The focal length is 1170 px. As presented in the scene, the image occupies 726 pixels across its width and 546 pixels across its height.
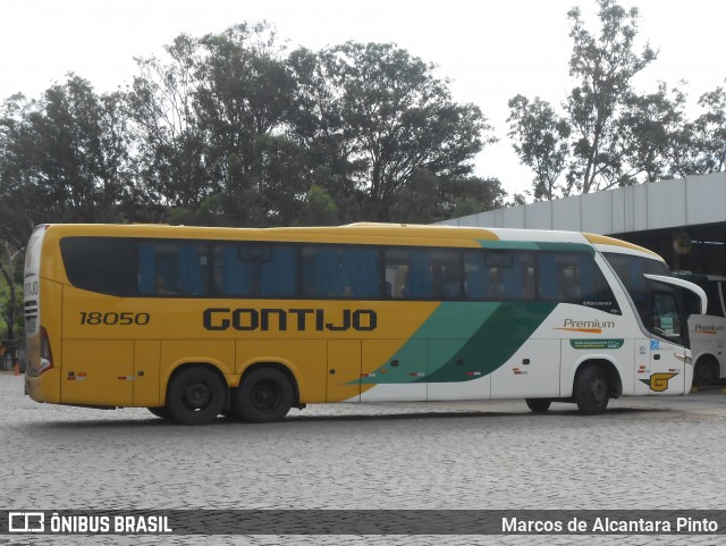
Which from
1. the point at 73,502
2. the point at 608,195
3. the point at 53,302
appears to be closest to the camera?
the point at 73,502

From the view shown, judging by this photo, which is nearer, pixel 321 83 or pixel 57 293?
pixel 57 293

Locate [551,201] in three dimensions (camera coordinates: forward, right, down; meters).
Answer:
(32.06, 5.16, -1.95)

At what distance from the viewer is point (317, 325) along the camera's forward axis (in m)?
19.1

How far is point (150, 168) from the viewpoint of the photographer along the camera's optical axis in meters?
66.0

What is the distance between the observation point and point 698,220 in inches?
1073

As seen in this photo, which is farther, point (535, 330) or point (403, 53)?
point (403, 53)

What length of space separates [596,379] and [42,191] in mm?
49013

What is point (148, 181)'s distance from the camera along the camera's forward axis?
6594 centimetres

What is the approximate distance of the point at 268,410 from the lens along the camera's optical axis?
18.8 m

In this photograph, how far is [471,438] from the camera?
16.2 m

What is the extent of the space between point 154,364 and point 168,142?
162 ft

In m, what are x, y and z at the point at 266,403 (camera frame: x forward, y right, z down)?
(18.91, -1.56, 2.10)

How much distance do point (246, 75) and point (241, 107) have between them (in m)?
1.81

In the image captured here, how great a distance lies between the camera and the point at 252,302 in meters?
18.8

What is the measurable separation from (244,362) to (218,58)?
159 ft

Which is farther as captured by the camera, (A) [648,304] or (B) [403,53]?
(B) [403,53]

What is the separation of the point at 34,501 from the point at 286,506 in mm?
2185

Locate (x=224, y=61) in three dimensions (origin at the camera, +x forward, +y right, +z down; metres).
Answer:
(64.94, -7.69, -11.68)

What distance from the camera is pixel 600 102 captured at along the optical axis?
62.9 metres

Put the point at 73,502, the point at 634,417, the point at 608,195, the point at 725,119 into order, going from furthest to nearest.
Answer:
the point at 725,119
the point at 608,195
the point at 634,417
the point at 73,502

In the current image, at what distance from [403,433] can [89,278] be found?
530 cm

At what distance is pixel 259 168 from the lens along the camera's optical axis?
61.8 metres
